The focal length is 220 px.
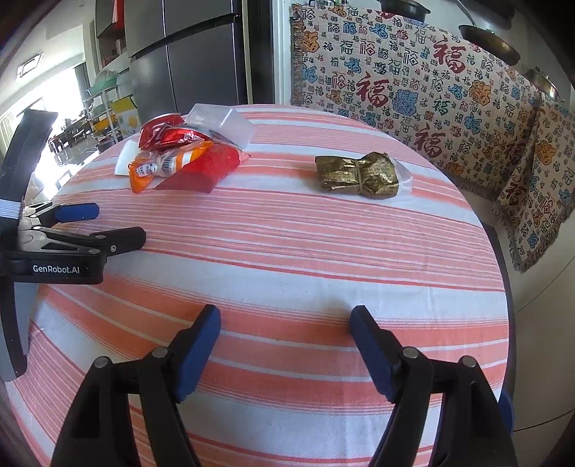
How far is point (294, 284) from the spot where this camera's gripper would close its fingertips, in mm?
16

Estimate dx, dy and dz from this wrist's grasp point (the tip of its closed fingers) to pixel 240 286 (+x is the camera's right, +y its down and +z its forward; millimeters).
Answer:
(-27, -13, 3)

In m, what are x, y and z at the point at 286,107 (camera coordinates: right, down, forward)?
(0.006, -0.292, 0.392)

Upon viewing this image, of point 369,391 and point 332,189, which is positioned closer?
point 369,391

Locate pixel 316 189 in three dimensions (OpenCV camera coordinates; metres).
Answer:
(0.031, -0.053, 0.195)

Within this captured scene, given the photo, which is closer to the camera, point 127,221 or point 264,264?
point 264,264

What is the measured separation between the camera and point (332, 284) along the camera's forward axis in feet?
0.437

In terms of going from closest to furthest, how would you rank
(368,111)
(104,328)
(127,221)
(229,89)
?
(104,328), (127,221), (368,111), (229,89)

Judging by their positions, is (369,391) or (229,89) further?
(229,89)

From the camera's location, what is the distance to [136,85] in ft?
2.674

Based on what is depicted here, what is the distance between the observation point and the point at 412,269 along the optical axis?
0.139 m

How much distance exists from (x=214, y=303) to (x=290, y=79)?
2.787 feet

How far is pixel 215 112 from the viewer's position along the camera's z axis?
0.710 feet

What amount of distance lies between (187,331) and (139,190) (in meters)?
0.193

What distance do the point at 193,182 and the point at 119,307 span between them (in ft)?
0.356

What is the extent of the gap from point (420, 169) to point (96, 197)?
427 mm

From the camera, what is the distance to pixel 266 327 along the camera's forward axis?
4.56 inches

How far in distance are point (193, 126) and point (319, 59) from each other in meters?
0.662

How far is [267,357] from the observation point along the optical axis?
4.12 inches

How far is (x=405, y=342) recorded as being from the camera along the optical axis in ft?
0.348

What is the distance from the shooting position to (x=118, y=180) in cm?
22.6

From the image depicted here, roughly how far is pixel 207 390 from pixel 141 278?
9.0 centimetres

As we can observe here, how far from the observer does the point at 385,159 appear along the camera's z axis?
17.6 centimetres

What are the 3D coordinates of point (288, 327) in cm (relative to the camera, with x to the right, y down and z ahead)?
(0.3, 4.4, 11.6)

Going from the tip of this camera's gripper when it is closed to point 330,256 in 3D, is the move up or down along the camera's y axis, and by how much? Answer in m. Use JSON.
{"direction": "up", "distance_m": 0.031}

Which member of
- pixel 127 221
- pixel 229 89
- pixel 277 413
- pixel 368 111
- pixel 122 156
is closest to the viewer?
pixel 277 413

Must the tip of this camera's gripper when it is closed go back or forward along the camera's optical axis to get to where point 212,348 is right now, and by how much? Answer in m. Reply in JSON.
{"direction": "back", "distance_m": 0.022}
